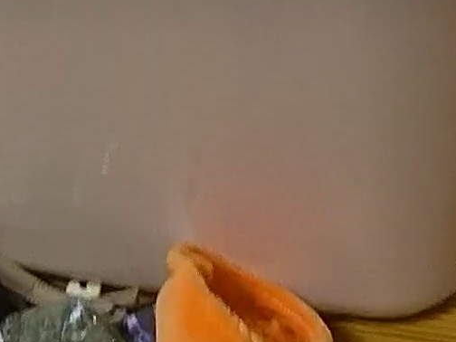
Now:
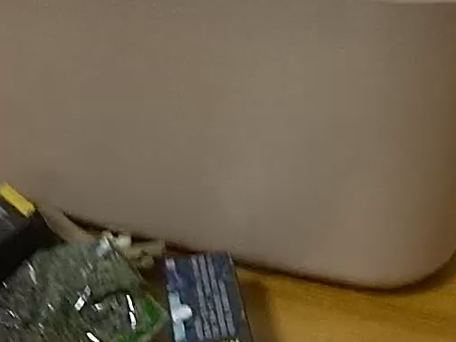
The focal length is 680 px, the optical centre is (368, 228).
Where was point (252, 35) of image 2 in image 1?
[207, 41]
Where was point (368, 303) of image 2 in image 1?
[380, 332]
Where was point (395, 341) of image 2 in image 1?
out of view
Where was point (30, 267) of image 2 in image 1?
out of view
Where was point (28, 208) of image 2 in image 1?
out of view
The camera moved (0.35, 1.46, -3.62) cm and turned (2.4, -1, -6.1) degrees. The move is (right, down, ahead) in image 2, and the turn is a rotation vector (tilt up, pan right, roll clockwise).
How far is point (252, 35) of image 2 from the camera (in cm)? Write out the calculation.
Same point in image 1: (207, 41)
Lens distortion: too large to triangulate
Depth by eye ~ 17.6 cm
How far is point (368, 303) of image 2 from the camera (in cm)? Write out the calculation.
Same point in image 1: (380, 332)
Lens distortion: small
Corrected for the turn = (380, 332) rotated by (-2.4, 1, 6.1) degrees = (379, 363)
Disparity in y = 363 - 303 = 60 px
Pixels from centre = 363 - 228 = 135 px
Depth = (focal length * move down - pixels from centre * move ahead) / disparity = (680 * 1.46 - 135 * (-3.62)) / 60 = (992.8 - (-488.7)) / 60 = 1481.5 / 60 = 24.7 cm
